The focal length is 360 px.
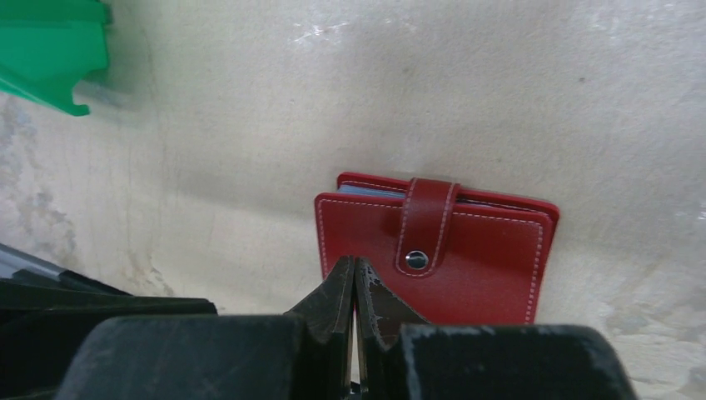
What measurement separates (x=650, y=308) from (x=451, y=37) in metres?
0.144

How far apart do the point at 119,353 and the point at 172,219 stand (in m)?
0.255

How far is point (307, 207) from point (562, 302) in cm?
13.9

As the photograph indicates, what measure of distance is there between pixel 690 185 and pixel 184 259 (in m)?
0.295

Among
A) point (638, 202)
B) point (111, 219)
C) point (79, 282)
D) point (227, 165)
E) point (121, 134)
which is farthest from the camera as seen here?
point (79, 282)

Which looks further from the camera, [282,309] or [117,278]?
[117,278]

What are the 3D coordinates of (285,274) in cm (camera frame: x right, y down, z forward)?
(-4.8, 4.5, 23.5)

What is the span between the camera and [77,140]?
26.8 centimetres

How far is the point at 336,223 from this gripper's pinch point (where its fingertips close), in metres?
0.034

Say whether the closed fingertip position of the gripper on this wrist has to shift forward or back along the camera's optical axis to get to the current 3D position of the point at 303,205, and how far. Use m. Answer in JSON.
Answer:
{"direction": "forward", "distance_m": 0.060}

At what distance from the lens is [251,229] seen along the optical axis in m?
0.232

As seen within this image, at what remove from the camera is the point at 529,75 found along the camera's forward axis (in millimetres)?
140

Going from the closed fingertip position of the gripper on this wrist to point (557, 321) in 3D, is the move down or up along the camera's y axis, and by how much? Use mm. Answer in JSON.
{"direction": "down", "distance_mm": 30}

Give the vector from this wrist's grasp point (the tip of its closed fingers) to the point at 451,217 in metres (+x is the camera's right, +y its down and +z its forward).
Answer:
(0.041, -0.021, 0.004)

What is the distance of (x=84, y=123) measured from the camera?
25.7 cm

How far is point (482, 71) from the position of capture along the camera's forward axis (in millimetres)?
146

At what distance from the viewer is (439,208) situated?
0.151m

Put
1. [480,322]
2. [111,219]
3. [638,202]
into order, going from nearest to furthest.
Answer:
[638,202], [480,322], [111,219]

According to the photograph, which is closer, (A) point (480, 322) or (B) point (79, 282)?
(A) point (480, 322)

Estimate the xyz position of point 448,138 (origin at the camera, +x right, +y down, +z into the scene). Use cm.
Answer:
(4.0, -3.0, 16.2)

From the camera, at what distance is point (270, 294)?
248mm

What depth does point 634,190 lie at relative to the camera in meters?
0.141

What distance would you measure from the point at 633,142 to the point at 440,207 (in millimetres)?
76

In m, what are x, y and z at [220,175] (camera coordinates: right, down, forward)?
(-0.087, -0.018, 0.225)

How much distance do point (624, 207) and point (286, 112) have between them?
0.160m

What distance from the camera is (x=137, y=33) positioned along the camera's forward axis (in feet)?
0.682

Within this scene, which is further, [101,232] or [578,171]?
[101,232]
